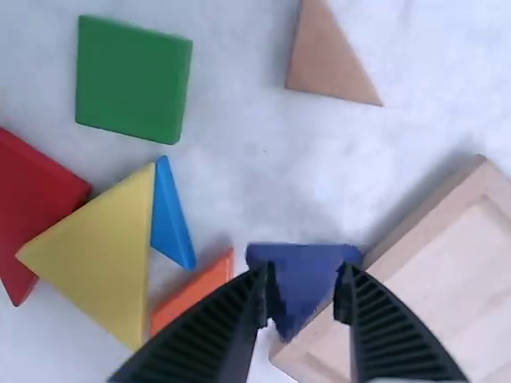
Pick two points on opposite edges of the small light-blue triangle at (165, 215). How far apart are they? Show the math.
Actual span ≈ 1.2 cm
Opposite edges: (151, 220), (183, 211)
Span in the image = √((183 - 151)² + (220 - 211)²) = 33 px
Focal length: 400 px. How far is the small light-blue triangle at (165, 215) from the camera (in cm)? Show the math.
Distance = focal length × actual span / span in the image = 400 × 1.2 / 33 = 14.5 cm
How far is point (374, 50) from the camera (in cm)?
13.1
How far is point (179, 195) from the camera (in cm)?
15.4
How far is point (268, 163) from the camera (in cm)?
14.8
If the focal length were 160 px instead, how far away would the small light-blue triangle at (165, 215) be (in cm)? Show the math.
Distance = focal length × actual span / span in the image = 160 × 1.2 / 33 = 5.8 cm
